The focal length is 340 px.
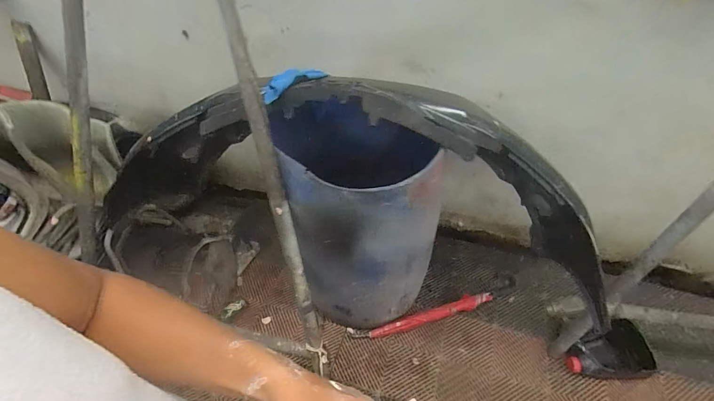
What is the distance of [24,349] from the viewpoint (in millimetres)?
201

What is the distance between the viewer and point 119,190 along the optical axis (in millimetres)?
1497

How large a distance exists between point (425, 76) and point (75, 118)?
1.201 meters

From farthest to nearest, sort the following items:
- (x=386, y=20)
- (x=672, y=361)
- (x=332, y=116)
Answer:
(x=672, y=361)
(x=386, y=20)
(x=332, y=116)

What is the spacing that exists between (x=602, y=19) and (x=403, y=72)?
647 millimetres

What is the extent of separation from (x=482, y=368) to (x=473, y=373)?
41 mm

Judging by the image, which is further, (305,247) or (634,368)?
(634,368)

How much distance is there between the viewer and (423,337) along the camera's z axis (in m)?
1.440

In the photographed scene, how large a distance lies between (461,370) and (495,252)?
1.992 feet

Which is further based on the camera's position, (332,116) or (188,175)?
(188,175)

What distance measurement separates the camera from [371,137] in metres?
1.006

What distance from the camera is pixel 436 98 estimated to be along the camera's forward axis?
106.9 cm

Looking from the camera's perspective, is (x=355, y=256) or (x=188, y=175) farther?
(x=188, y=175)

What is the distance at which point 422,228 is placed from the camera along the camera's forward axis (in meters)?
0.981

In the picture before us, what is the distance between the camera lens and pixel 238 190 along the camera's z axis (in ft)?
7.168

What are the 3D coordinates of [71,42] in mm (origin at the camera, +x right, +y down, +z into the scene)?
(-834, -464, 999)

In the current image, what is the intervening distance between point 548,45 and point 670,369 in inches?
51.04

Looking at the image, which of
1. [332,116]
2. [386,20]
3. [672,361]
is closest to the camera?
[332,116]

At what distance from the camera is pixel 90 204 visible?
4.089ft

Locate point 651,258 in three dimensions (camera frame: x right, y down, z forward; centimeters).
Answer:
(89.6, 17.8, 104.1)

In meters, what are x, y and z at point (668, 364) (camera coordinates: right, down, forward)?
(1.193, 0.628, 1.310)

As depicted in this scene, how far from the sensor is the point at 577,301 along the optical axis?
4.654 ft

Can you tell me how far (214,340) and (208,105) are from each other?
3.204ft
